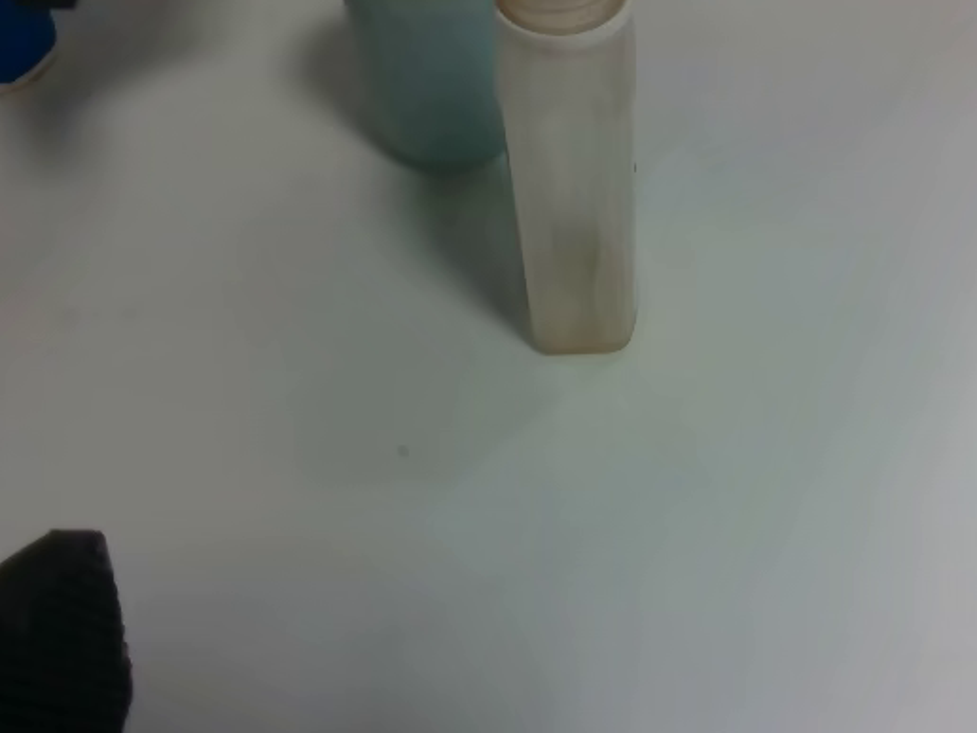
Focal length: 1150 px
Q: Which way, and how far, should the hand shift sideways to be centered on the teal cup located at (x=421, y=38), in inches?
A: Approximately 1.9 in to the left.
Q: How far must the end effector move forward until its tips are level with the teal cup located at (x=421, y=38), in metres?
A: Something like 0.328 m.
